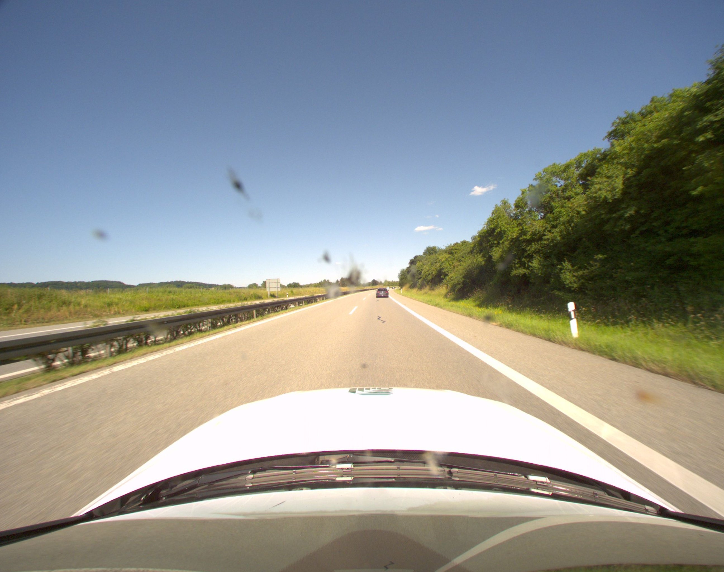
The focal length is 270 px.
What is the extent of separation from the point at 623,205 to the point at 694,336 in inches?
176

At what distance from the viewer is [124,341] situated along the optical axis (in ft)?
23.6

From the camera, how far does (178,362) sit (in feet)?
18.6

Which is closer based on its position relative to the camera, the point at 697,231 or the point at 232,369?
the point at 232,369

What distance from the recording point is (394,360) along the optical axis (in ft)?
18.6

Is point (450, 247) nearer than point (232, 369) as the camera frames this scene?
No

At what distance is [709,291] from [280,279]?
2210 inches

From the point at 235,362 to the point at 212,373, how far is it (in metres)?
0.73

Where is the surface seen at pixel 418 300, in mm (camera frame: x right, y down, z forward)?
(5583, 1689, 29635)

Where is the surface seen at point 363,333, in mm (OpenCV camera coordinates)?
(-125, 1591, 8880)

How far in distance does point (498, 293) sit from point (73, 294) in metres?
36.9

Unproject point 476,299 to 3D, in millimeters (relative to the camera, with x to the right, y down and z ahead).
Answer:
(9402, 1256, 23200)

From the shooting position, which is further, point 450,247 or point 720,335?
point 450,247

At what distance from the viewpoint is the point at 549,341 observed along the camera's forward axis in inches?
284

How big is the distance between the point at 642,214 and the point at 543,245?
4.84m

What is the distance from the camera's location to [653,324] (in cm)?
814

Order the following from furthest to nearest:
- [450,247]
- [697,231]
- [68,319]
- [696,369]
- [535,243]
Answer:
[450,247]
[68,319]
[535,243]
[697,231]
[696,369]

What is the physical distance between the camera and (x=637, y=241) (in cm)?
955

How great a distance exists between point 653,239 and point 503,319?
512 cm

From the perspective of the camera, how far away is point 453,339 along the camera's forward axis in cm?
780

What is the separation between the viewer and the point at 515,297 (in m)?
16.8

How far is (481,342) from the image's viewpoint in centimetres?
734

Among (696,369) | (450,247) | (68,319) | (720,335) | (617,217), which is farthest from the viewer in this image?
(450,247)
